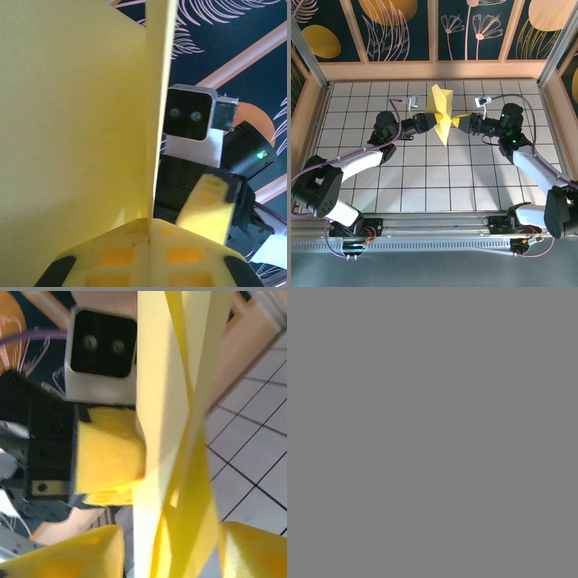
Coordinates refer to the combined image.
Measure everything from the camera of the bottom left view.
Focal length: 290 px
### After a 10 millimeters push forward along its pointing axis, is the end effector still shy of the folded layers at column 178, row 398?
Yes.

